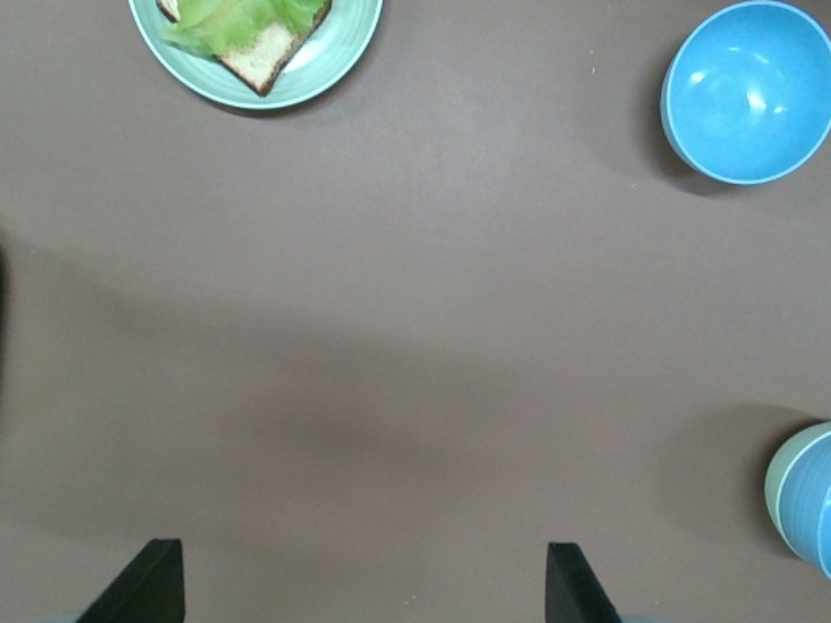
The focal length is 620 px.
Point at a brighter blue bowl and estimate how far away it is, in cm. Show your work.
Position in the image: (752, 87)
Endpoints: (678, 54), (828, 129)
Span in pixels = √((828 - 678)² + (129 - 54)²) = 168 px
Real span ≈ 12.7 cm
Distance = focal length × real span / span in pixels = 620 × 12.7 / 168 = 46.9 cm
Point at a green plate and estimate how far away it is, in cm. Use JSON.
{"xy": [294, 86], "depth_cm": 49.8}
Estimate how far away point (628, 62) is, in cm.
50.8
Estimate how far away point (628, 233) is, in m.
0.53
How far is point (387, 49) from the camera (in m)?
0.50
